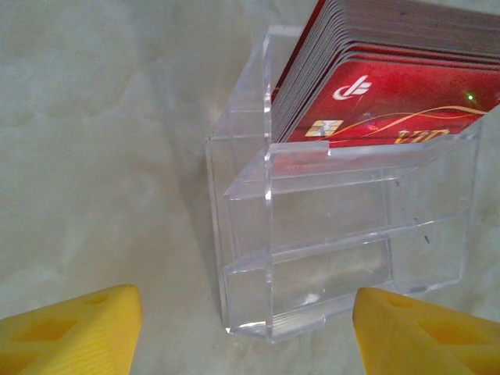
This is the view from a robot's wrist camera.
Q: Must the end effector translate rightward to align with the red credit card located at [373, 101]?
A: yep
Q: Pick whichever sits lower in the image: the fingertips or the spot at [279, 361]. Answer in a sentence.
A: The spot at [279, 361] is lower in the image.
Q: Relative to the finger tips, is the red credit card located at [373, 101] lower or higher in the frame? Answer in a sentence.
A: The red credit card located at [373, 101] is higher in the frame.
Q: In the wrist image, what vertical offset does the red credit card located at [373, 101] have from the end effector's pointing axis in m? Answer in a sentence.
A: Seen from the wrist camera, the red credit card located at [373, 101] sits off the gripper axis vertically, at 0.055 meters up.
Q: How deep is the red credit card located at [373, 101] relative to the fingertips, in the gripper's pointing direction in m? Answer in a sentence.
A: Only counting the approach direction, the red credit card located at [373, 101] is forward of the fingertip plane by 0.028 meters.
